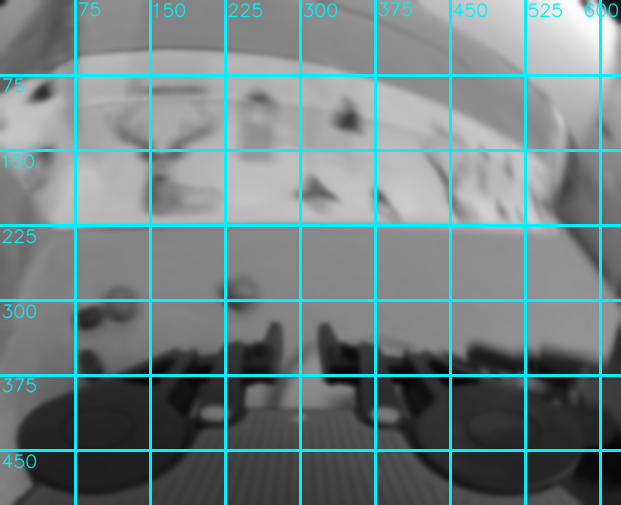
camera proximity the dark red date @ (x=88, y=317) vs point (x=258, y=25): The dark red date @ (x=88, y=317)
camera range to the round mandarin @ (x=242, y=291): 30 centimeters
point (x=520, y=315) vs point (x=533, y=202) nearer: Point (x=520, y=315)
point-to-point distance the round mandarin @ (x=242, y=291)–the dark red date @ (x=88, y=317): 17 centimeters
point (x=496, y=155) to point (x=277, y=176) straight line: 67 centimeters
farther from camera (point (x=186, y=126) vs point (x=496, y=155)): Point (x=496, y=155)
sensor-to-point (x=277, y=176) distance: 47 centimeters
